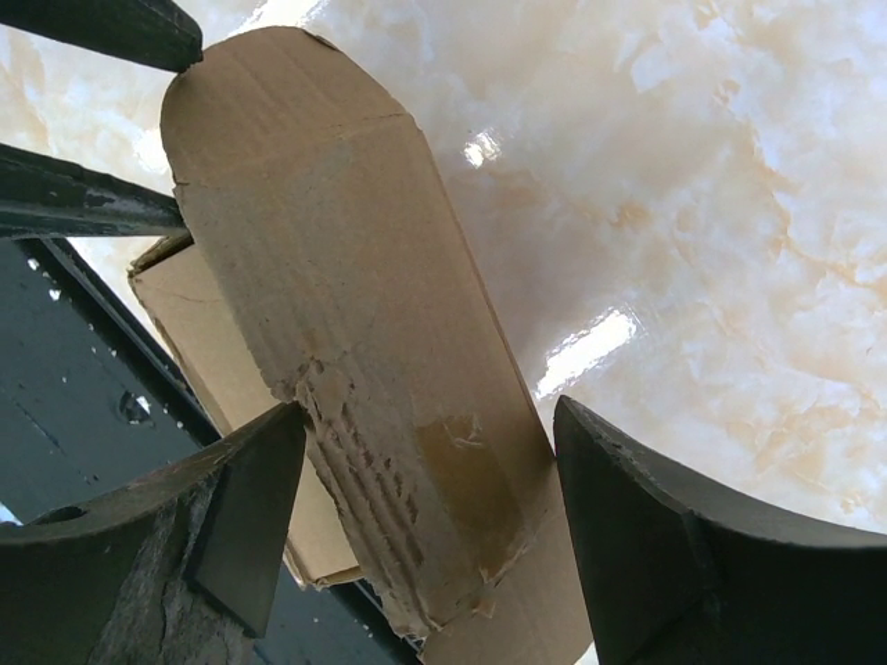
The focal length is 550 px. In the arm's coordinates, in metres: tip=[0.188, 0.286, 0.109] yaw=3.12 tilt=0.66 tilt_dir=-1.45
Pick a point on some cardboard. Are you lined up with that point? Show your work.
Cardboard: at (312, 197)
Where the gripper would land if it went straight down: (429, 410)
Gap right in the picture ≈ -0.019 m
Gap up in the picture ≈ 0.057 m
Picture right, in the arm's axes = (cos(yaw), sin(yaw)) = (cos(3.12), sin(3.12)) = (-1.000, 0.022)
Picture up, in the arm's axes = (-sin(yaw), cos(yaw)) = (-0.022, -1.000)
Move = gap right × picture right + gap up × picture up = -0.019 × (-1.000, 0.022) + 0.057 × (-0.022, -1.000) = (0.018, -0.057) m
New position = tip + move = (0.188, 0.286) + (0.018, -0.057) = (0.206, 0.229) m
Length of the move = √(0.018² + (-0.057)²) = 0.060 m
Lined up (within 0.02 m)? 0.060 ≥ 0.02, so no
